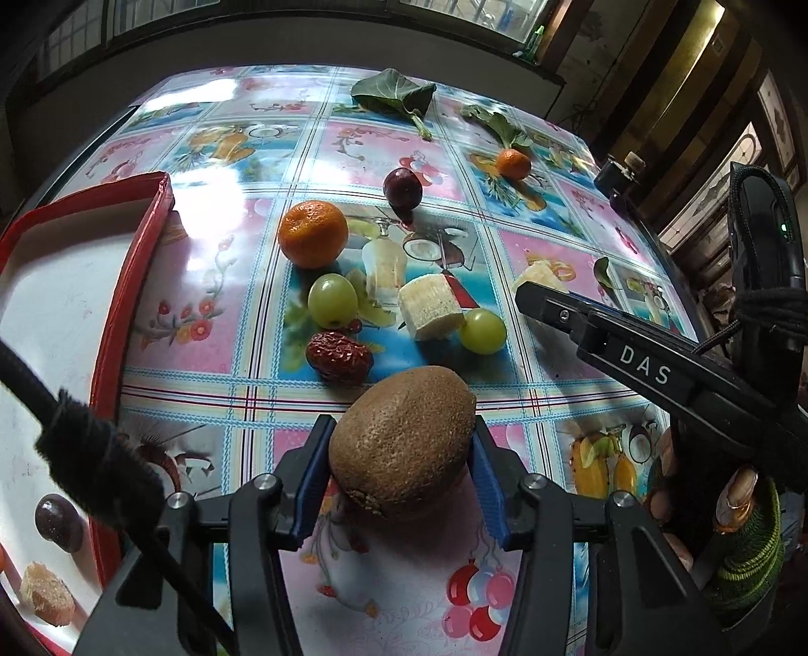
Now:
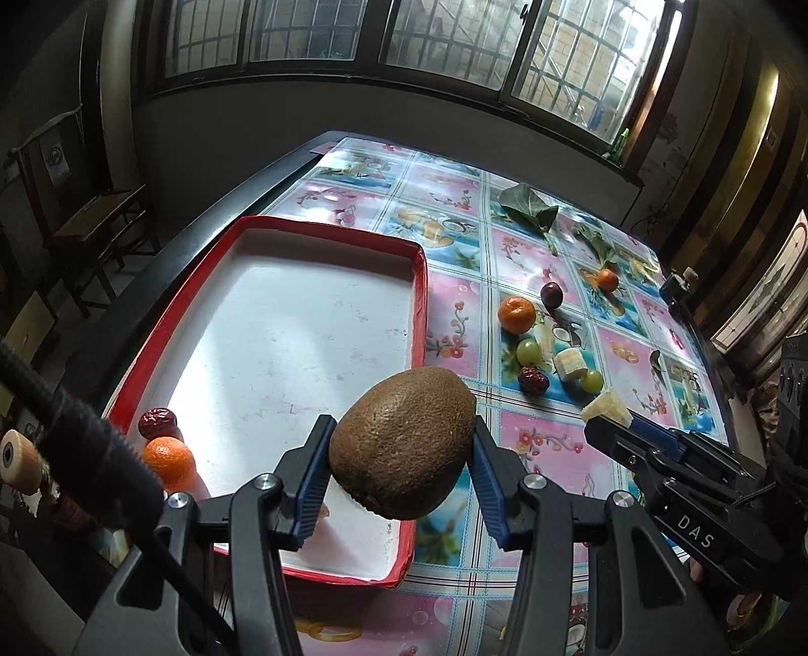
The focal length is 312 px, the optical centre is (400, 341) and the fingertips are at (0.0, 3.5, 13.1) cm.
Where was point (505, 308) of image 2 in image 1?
[283, 226]
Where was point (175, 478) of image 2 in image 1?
out of view
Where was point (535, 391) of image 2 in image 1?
[341, 379]
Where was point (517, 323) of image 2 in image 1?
[308, 248]
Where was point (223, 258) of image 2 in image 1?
[1, 280]
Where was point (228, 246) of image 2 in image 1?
[4, 265]
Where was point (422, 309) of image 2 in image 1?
[131, 268]
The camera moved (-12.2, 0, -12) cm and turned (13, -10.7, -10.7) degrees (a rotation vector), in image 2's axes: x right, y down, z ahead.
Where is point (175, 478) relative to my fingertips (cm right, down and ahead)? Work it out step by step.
Match in image 1: out of view, so can't triangulate
Depth by eye ≈ 13.1 cm
Right of the camera ≈ -12.9 cm
Down from the camera ≈ 7.8 cm
Offset = (right, down, depth) - fingertips = (-12.9, 7.8, 13.1) - (0.0, 3.5, 13.1) = (-12.9, 4.3, 0.0) cm
Would the fingertips close on that exact spot? no
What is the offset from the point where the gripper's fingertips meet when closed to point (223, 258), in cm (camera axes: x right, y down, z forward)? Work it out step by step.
Match in image 1: (1, 280)
Lens distortion: too large to triangulate
Depth by eye ≈ 26.7 cm
Right of the camera ≈ -17.7 cm
Down from the camera ≈ -8.3 cm
Offset = (right, down, depth) - fingertips = (-17.7, -8.3, 26.7) - (0.0, 3.5, 13.1) = (-17.7, -11.8, 13.6) cm
Would the fingertips close on that exact spot? no
